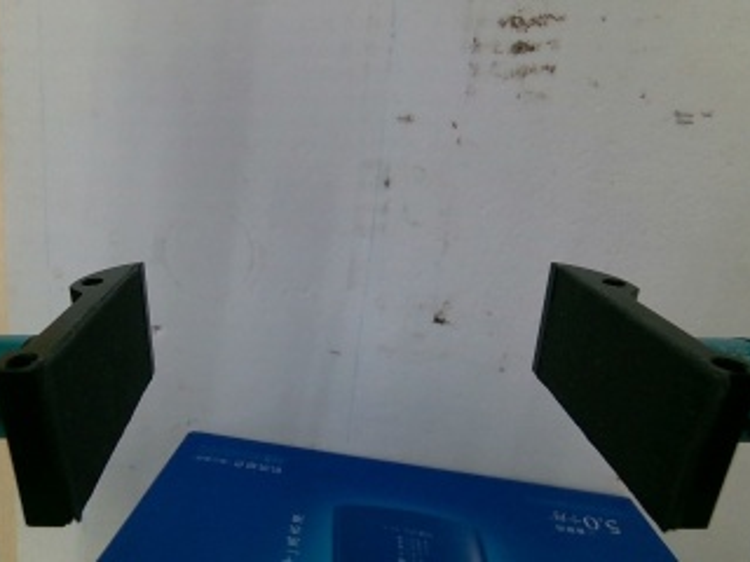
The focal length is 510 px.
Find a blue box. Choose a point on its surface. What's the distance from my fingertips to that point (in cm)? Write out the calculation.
Where the fingertips would meet: at (343, 314), depth ≈ 11.4 cm
Blue box: at (249, 499), depth ≈ 24.1 cm
Ahead = object depth - fingertip depth = 24.1 - 11.4 = 12.7 cm
Right of the fingertips ≈ -3.4 cm
Down from the fingertips ≈ 9.6 cm
Straight-line distance = sqrt(ahead^2 + right^2 + down^2) = sqrt(12.7^2 + (-3.4)^2 + 9.6^2) = 16.3 cm
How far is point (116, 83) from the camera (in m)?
0.260
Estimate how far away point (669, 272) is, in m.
0.247
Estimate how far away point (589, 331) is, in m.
0.090
